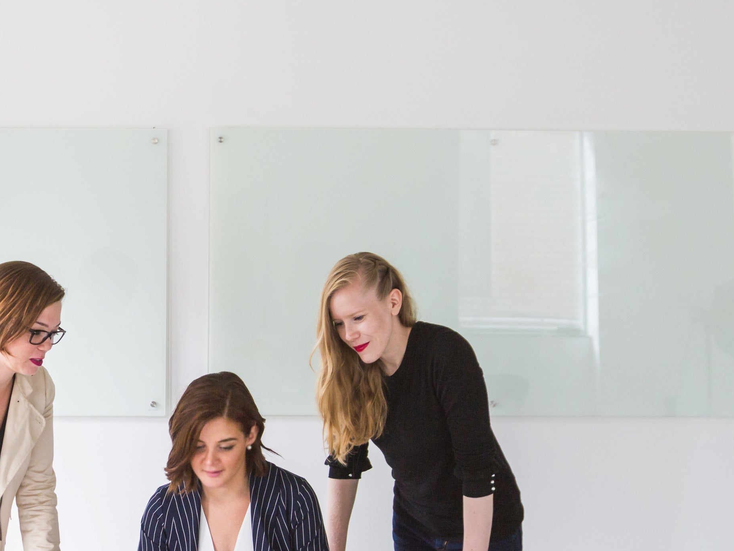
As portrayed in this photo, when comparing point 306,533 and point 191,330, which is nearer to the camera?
point 306,533

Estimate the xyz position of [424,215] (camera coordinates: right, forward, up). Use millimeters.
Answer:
(188, 3626, 206)

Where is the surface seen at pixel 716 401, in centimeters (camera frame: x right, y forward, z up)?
(116, 379, -41)

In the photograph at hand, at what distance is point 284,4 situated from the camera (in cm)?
353

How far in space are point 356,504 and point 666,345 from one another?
3.83 ft

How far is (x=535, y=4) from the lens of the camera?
11.9 ft

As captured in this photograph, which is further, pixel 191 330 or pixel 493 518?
pixel 191 330

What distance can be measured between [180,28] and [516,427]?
1.75 metres

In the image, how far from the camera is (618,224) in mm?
3711

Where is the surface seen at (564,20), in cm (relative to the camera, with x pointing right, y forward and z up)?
(66, 365, 86)

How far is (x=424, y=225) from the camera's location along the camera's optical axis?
11.9ft

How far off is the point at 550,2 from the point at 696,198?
0.82 metres

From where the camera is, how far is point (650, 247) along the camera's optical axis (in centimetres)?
373

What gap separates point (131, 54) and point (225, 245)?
0.71 metres

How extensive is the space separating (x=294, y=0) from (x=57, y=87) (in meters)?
0.84

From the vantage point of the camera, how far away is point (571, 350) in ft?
12.2

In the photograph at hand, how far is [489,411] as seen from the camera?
315 cm

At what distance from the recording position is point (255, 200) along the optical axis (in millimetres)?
3548

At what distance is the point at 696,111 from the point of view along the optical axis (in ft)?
12.2

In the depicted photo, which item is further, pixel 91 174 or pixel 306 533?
pixel 91 174

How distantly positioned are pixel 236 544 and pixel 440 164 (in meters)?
1.54
